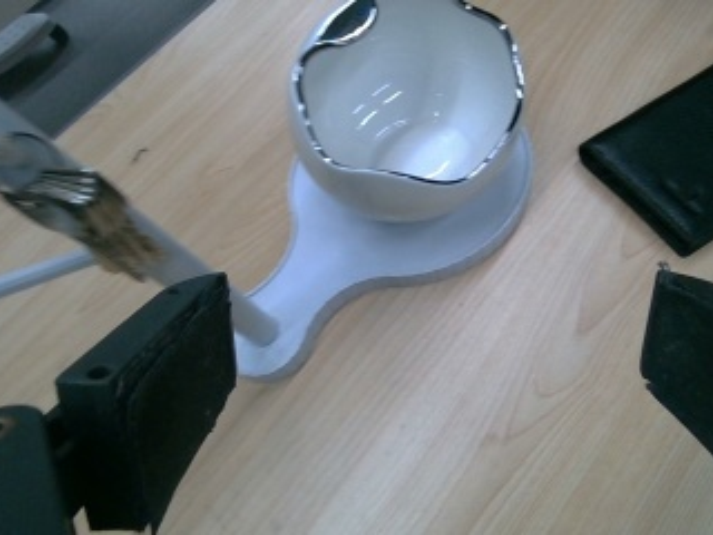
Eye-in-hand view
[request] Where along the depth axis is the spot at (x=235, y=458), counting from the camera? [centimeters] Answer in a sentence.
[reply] Seen from the camera, the spot at (x=235, y=458) lies at a depth of 35.8 cm.
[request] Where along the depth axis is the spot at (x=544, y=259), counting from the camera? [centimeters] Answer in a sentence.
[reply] Seen from the camera, the spot at (x=544, y=259) lies at a depth of 29.2 cm.
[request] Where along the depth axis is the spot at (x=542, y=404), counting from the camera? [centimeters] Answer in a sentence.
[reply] Seen from the camera, the spot at (x=542, y=404) lies at a depth of 26.4 cm.
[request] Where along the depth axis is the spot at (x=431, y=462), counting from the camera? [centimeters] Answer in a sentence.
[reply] Seen from the camera, the spot at (x=431, y=462) lies at a depth of 28.4 cm.
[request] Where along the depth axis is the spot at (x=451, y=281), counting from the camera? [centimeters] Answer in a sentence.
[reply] Seen from the camera, the spot at (x=451, y=281) lies at a depth of 31.9 cm.
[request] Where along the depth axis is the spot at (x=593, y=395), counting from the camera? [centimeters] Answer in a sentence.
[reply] Seen from the camera, the spot at (x=593, y=395) lies at a depth of 25.2 cm.
